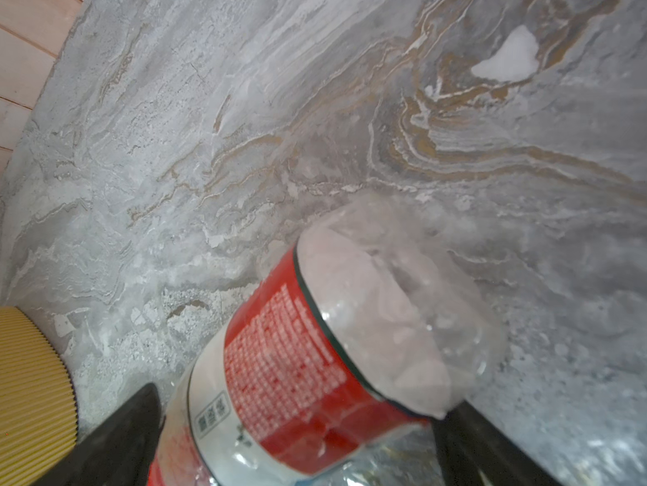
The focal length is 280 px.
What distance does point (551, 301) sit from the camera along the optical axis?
11.0 centimetres

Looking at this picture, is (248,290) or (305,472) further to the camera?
(248,290)

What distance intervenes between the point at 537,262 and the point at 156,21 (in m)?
0.279

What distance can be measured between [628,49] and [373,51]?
89 mm

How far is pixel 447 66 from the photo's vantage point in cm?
12.4

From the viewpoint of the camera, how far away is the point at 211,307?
0.170m

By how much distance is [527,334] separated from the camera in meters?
0.112

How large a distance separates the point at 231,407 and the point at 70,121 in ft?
1.020

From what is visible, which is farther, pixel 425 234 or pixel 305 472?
pixel 425 234

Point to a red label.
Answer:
(303, 361)

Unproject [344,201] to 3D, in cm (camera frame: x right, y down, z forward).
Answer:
(0.9, -2.0, 14.0)

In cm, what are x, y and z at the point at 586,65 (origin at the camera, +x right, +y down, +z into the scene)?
(9.3, -5.9, 10.8)

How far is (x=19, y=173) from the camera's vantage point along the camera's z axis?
28.6 centimetres

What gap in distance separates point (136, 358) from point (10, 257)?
24.9cm

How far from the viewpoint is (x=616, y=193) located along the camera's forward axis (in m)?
0.104

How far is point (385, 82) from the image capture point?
13.4 centimetres

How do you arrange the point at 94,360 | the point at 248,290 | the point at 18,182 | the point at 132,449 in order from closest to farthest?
the point at 132,449 < the point at 248,290 < the point at 94,360 < the point at 18,182

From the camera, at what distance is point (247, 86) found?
165 mm
